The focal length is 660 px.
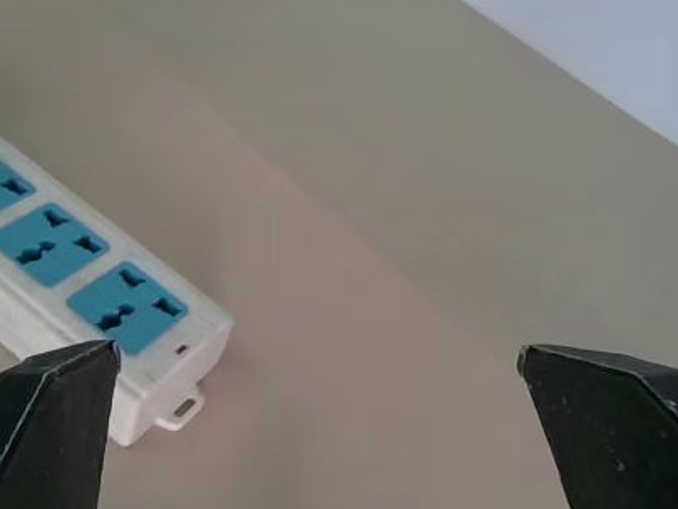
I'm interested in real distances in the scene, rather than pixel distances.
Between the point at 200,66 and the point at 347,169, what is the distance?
0.116 meters

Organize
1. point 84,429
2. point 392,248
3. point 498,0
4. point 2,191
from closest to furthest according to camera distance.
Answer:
point 84,429
point 2,191
point 392,248
point 498,0

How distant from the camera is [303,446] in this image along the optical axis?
27.2 cm

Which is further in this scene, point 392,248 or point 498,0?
point 498,0

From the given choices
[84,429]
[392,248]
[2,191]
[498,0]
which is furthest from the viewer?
[498,0]

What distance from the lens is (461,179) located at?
1.493 feet

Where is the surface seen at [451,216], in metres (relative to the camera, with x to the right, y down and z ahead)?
(0.070, -0.023, 0.428)

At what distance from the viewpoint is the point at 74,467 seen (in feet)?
0.258

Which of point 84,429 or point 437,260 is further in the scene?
point 437,260

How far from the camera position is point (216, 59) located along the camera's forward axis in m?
0.433

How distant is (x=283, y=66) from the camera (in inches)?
17.89

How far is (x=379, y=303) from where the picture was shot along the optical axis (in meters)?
0.355

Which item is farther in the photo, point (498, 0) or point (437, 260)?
point (498, 0)

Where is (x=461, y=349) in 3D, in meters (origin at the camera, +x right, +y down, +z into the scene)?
(0.064, 0.051, 0.357)

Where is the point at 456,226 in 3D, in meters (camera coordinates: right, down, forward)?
(0.072, -0.017, 0.423)

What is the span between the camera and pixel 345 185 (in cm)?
40.8

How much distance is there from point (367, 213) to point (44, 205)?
198 mm

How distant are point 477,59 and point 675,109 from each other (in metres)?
0.179

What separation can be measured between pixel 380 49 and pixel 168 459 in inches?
14.60

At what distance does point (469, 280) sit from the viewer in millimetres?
398

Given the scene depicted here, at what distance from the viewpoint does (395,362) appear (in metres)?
0.330

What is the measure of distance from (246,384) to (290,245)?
97 mm

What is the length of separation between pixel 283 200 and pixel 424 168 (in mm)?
112
